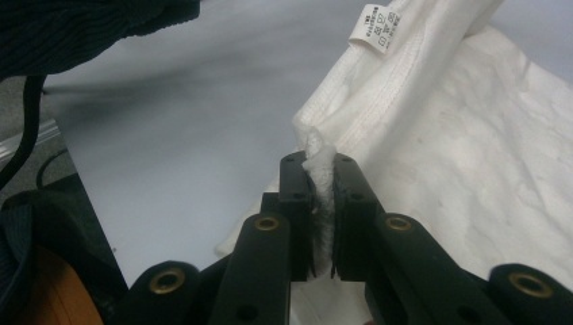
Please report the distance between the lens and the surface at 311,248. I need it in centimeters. Around 8.4 cm.
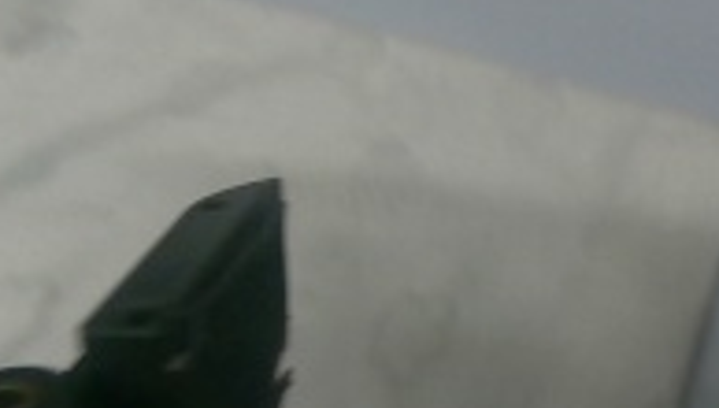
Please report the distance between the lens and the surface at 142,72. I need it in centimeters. Around 17.1 cm.
